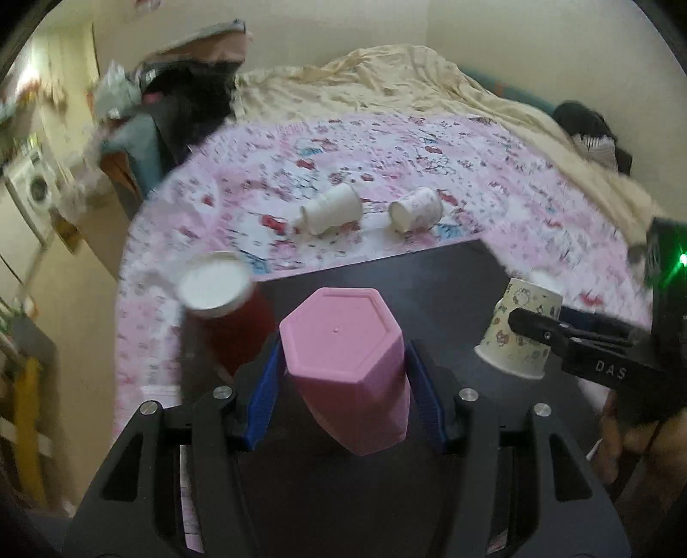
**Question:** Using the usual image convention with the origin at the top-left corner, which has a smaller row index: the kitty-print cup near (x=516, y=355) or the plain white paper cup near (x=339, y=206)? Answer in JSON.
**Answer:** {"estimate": "the plain white paper cup"}

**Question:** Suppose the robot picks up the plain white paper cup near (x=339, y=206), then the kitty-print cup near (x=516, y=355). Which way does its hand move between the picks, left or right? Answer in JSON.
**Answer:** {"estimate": "right"}

